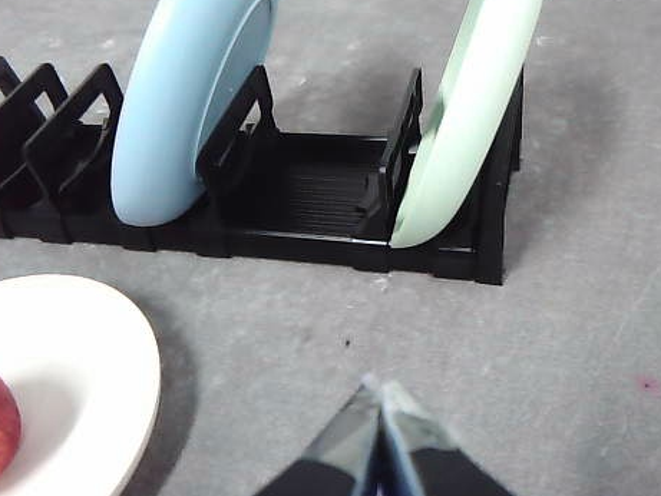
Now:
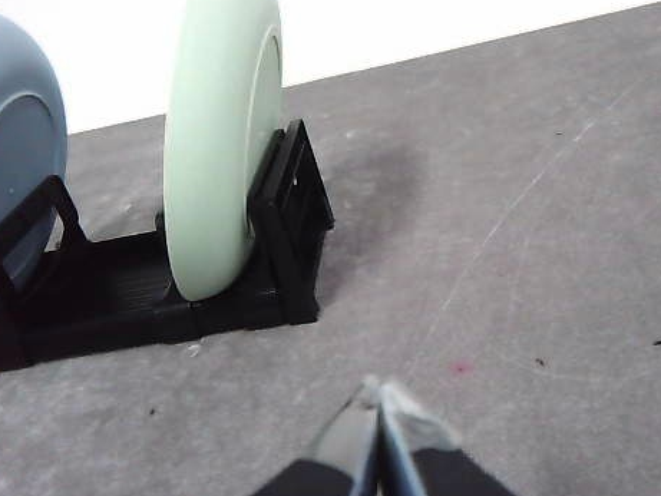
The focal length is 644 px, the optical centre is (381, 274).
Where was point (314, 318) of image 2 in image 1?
[499, 281]
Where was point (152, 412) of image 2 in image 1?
[348, 343]
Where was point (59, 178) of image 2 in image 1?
[264, 68]
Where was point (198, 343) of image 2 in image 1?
[386, 277]
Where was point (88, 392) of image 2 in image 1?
[285, 303]
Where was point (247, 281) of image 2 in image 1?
[444, 234]
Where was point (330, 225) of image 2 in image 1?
[516, 167]
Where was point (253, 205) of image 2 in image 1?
[481, 183]
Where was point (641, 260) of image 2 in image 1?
out of view
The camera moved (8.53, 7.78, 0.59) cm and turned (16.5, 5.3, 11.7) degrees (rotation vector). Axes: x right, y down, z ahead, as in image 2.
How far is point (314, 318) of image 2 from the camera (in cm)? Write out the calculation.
In image 1: (499, 281)
Lens distortion: small
Without the rotation = (499, 281) rotated by (-16.5, -5.3, -11.7) degrees = (460, 451)
Shift in x = 460 - 314 = 146 px
Pixels from centre = 460 - 381 = 79 px
Depth = (focal length · move right - pixels from centre · move ahead) / shift = (644 · 8.53 - 79 · 0.59) / 146 = (5493.32 - 46.61) / 146 = 5446.71 / 146 = 37.3 cm
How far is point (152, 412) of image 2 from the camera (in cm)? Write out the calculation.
In image 1: (348, 343)
Lens distortion: small
Without the rotation = (348, 343) rotated by (-16.5, -5.3, -11.7) degrees = (319, 555)
Shift in x = 319 - 152 = 167 px
Pixels from centre = 319 - 381 = -62 px
Depth = (focal length · move right - pixels from centre · move ahead) / shift = (644 · 8.53 - (-62) · 0.59) / 167 = (5493.32 - (-36.58)) / 167 = 5529.9 / 167 = 33.1 cm
